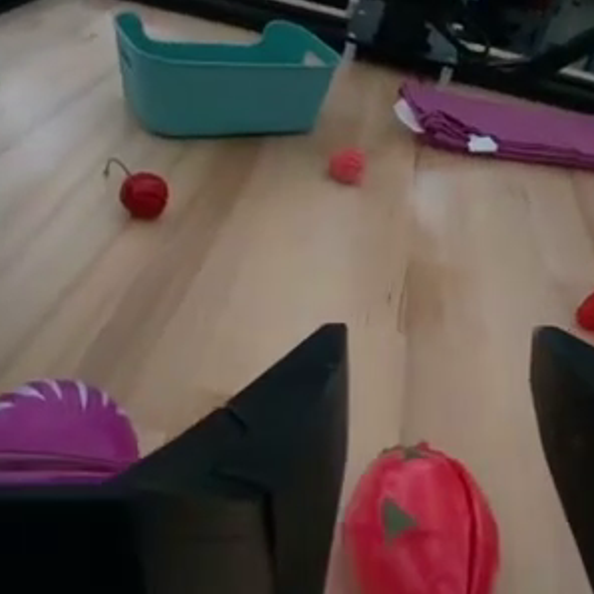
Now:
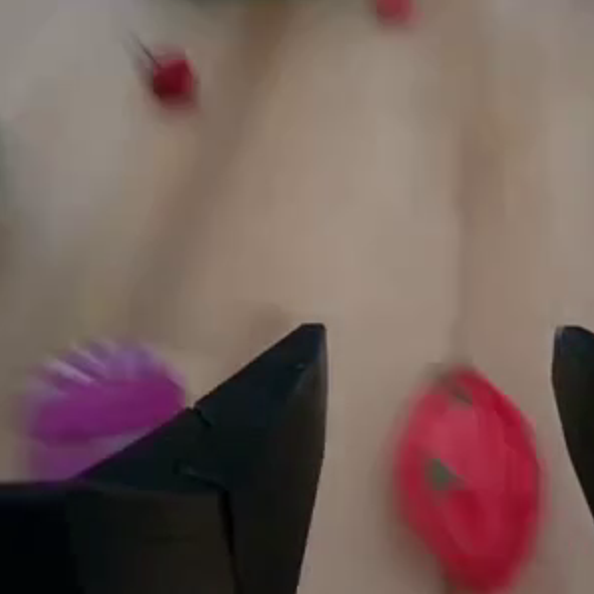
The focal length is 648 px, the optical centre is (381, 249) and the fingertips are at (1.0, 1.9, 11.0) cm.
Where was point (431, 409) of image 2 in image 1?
[391, 467]
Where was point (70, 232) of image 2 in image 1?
[26, 310]
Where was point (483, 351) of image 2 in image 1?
[431, 440]
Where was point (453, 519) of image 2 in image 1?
[411, 565]
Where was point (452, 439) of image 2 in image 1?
[413, 485]
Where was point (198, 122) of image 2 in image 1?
[164, 233]
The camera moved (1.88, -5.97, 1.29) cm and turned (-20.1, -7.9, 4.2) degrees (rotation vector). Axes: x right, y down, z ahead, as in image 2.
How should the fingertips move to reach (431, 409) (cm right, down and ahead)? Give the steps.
Same point in image 1: (391, 467)
Lens distortion: small
Without the rotation = (391, 467) rotated by (20.1, 7.9, -4.2) degrees = (486, 229)
Parallax in y = 229 - 409 = -180 px
Pixels from centre = 229 - 249 = -20 px
Depth = (focal length · move down - pixels from centre · move ahead) / parallax = (648 · (-5.97) - (-20) · 1.29) / (-180) = (-3868.56 - (-25.8)) / (-180) = -3842.76 / (-180) = 21.3 cm
Right of the camera = (x - centre x) · depth / focal length = (431 - 381) · 21.3 / 648 = 1.6 cm
Down from the camera = (y - centre y) · depth / focal length = (409 - 249) · 21.3 / 648 = 5.3 cm
From the fingertips = (right, down, depth) - fingertips = (1.6, 5.3, 21.3) - (1.0, 1.9, 11.0) = (0.6, 3.4, 10.3) cm
Between the fingers? no
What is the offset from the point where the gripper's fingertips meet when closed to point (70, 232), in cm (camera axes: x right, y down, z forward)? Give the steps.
Same point in image 1: (26, 310)
Lens distortion: small
Without the rotation = (26, 310) rotated by (20.1, 7.9, -4.2) degrees = (126, 104)
Parallax in y = 104 - 232 = -128 px
Pixels from centre = 104 - 249 = -145 px
Depth = (focal length · move down - pixels from centre · move ahead) / parallax = (648 · (-5.97) - (-145) · 1.29) / (-128) = (-3868.56 - (-187.05)) / (-128) = -3681.51 / (-128) = 28.8 cm
Right of the camera = (x - centre x) · depth / focal length = (70 - 381) · 28.8 / 648 = -13.8 cm
Down from the camera = (y - centre y) · depth / focal length = (232 - 249) · 28.8 / 648 = -0.8 cm
From the fingertips = (right, down, depth) - fingertips = (-13.8, -0.8, 28.8) - (1.0, 1.9, 11.0) = (-14.8, -2.7, 17.8) cm
Between the fingers? no
